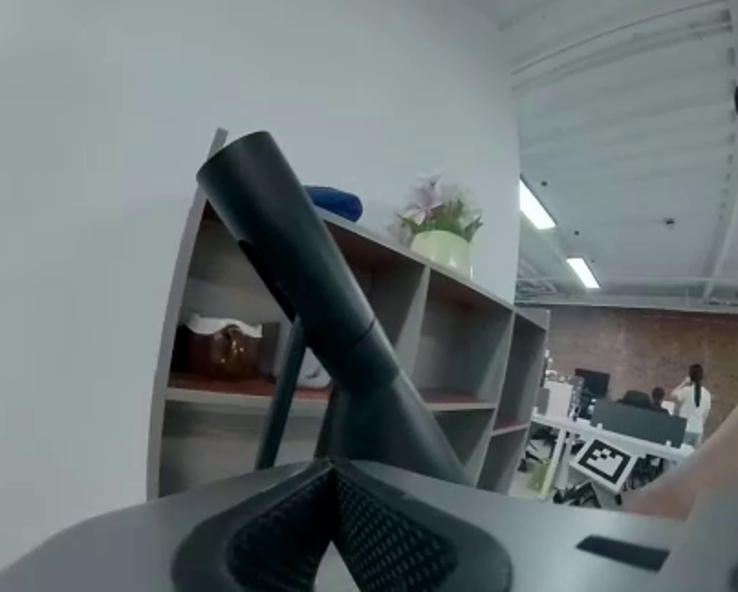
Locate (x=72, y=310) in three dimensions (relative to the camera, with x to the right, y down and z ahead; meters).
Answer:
(-0.385, 0.011, 0.242)

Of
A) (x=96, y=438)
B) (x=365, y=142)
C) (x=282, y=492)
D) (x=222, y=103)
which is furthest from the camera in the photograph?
(x=365, y=142)

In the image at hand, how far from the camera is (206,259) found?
34.0 centimetres

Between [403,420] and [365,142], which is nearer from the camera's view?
[403,420]

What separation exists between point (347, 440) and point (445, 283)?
37.0 cm

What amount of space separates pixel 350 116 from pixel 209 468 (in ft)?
2.26

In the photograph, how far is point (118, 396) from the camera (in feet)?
0.88

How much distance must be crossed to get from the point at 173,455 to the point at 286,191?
402 mm

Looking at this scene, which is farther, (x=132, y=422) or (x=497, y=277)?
(x=497, y=277)

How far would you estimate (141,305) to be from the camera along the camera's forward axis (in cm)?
30.2

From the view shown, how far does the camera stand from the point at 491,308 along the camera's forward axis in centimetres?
60.9

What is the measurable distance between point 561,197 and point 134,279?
139.52 inches

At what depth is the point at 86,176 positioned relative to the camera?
0.835 ft

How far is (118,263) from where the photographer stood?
28.5 cm

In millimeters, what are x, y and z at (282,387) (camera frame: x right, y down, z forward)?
(-47, 51, 142)

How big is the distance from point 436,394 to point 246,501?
0.52m

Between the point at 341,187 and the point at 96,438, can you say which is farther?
the point at 341,187

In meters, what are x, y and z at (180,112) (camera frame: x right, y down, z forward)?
(-0.281, -0.295, 0.332)

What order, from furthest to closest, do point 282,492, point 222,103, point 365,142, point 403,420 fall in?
1. point 365,142
2. point 222,103
3. point 403,420
4. point 282,492

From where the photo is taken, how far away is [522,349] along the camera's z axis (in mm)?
766

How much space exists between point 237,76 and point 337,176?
0.840 ft

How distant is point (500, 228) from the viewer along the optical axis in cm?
87.1

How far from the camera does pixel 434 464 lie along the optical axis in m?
0.17
